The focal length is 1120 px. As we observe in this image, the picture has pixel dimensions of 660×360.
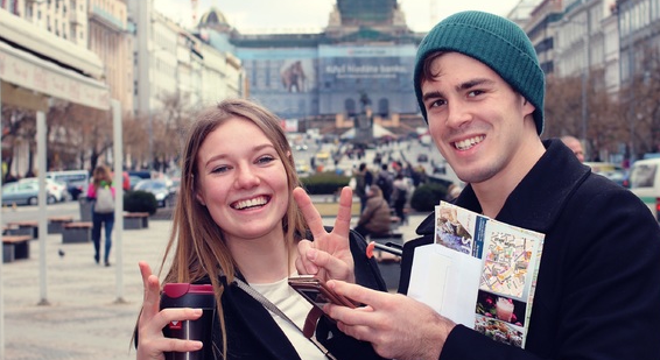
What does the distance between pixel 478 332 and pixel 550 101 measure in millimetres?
72942

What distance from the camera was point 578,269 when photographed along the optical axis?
91.7 inches

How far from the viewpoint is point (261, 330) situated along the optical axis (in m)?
2.88

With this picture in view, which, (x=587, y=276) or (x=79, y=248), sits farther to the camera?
(x=79, y=248)

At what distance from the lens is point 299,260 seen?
2.99 meters

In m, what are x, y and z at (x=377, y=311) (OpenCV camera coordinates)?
(0.10, 0.27, 2.27)

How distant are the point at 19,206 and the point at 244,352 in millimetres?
52547

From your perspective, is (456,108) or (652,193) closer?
(456,108)

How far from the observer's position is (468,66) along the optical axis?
2.51 meters

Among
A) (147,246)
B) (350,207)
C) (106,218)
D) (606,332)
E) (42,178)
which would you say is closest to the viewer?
(606,332)

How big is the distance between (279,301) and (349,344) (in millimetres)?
242

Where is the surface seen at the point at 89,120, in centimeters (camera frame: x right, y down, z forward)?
(-1412, -350, 6649)

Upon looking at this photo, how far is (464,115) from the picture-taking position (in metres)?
2.52

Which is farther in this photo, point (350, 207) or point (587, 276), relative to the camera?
point (350, 207)

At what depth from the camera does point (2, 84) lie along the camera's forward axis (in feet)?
35.2

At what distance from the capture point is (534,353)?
2.32 metres

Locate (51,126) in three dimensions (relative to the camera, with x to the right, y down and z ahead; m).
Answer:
(-15.77, -3.05, 64.37)

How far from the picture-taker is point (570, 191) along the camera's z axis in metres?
2.43

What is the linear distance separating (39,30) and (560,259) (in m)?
8.32

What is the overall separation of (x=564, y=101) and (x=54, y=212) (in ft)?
127

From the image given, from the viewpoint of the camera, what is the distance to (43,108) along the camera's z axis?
39.4 ft

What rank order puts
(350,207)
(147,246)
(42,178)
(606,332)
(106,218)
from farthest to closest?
(147,246)
(106,218)
(42,178)
(350,207)
(606,332)

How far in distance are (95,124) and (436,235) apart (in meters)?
67.8
